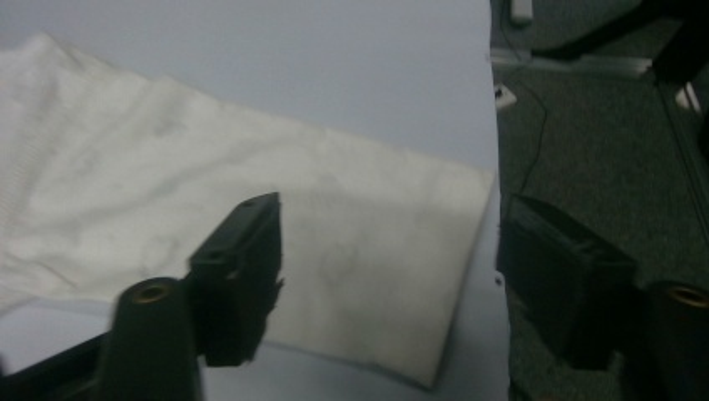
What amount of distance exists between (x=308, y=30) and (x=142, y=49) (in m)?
0.10

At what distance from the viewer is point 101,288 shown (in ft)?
0.43

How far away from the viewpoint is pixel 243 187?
0.496 ft

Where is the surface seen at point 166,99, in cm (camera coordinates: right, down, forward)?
(-9.2, -5.0, 17.9)

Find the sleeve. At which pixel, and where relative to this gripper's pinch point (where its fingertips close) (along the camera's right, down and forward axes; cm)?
(377,251), offset (0.0, 1.0, 2.1)

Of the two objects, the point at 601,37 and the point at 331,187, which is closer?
the point at 331,187

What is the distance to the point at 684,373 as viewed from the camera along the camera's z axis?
0.05m

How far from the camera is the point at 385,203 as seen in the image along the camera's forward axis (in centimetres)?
14.4

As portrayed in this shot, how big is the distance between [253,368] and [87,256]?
0.08m

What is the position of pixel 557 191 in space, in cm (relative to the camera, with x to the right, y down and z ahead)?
(51.7, -2.5, 91.2)

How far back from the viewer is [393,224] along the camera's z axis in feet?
0.46

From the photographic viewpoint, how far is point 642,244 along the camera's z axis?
2.738ft

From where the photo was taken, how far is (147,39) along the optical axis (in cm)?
21.4

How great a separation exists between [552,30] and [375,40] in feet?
4.32

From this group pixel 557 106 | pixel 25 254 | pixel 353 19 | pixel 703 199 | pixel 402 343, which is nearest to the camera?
pixel 402 343

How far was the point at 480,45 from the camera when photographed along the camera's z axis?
0.20 metres

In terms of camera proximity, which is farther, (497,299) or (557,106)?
(557,106)

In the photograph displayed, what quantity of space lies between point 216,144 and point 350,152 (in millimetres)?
61
